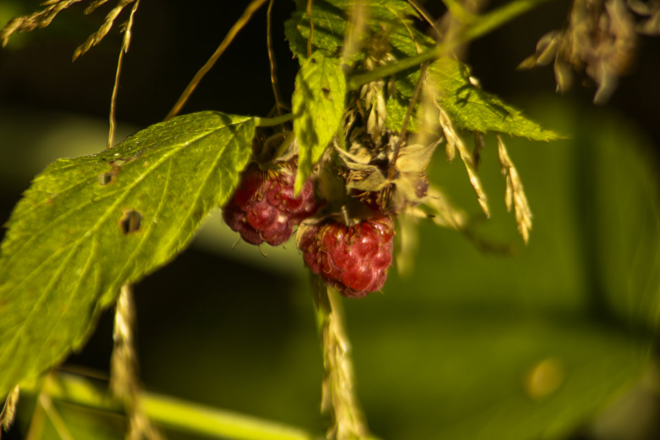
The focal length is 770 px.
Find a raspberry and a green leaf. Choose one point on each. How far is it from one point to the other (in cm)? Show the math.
Raspberry: at (268, 204), depth ≈ 12.7 cm
Green leaf: at (317, 109), depth ≈ 11.3 cm
Offset across the image ≈ 1.6 cm
Depth offset = 12.7 − 11.3 = 1.4 cm
Distance = √(offset across the image² + depth offset²) = √(1.6² + 1.4²) = 2.1 cm
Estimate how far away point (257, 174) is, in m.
0.127
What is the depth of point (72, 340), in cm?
11.3
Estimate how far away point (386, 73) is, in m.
0.122
